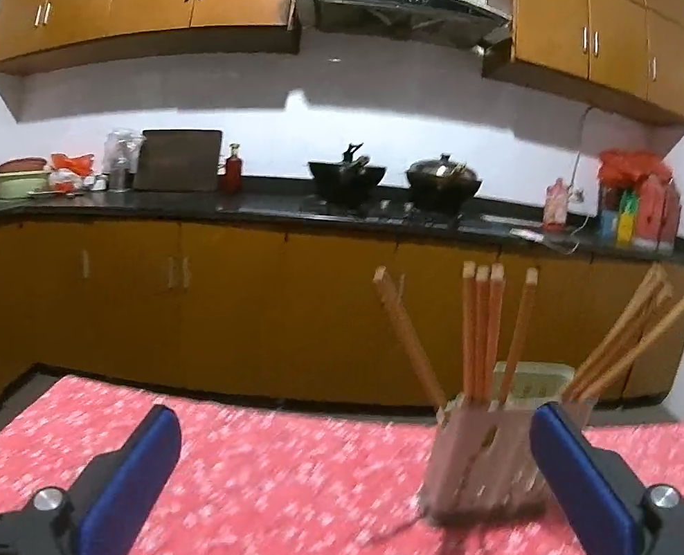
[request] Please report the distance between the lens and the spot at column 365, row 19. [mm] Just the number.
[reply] 1597
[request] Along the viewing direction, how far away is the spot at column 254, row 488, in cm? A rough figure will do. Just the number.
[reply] 38
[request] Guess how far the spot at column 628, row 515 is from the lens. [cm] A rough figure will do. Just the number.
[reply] 6
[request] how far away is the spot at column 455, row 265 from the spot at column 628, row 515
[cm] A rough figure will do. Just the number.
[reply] 147
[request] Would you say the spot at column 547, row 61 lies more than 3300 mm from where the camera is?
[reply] no
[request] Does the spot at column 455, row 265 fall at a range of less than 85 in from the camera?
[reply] yes
